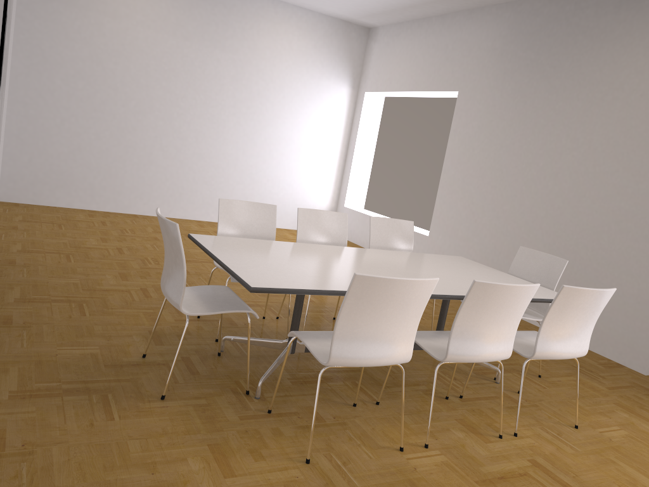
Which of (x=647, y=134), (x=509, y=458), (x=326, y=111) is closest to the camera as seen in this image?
(x=509, y=458)

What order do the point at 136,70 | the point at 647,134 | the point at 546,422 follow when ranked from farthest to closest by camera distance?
the point at 136,70
the point at 647,134
the point at 546,422

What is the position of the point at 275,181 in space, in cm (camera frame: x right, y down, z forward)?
(-80, -82, 915)

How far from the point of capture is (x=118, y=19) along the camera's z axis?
24.9ft

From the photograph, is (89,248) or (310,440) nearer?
(310,440)

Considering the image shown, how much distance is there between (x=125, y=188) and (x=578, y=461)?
22.4ft

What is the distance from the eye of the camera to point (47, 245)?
18.4 ft

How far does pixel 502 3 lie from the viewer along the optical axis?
22.1 feet

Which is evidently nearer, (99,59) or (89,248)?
(89,248)

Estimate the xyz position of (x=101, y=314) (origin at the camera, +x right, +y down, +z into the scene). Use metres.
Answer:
(-1.59, 0.59, 4.01)

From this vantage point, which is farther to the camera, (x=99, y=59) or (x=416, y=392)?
(x=99, y=59)

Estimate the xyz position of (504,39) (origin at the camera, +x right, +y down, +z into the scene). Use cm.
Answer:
(214, -228, 666)

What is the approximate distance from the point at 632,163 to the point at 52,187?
6.99 meters

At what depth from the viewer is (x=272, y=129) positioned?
8934 mm

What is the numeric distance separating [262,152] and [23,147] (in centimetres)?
335

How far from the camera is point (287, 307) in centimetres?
497

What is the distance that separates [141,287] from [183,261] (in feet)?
6.96

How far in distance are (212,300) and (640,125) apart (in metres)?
4.22

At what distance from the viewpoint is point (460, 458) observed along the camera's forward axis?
2.89m

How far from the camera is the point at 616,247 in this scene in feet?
17.1

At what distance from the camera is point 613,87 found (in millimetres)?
5376

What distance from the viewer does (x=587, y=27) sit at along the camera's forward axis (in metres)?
5.68

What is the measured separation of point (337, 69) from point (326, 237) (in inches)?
209
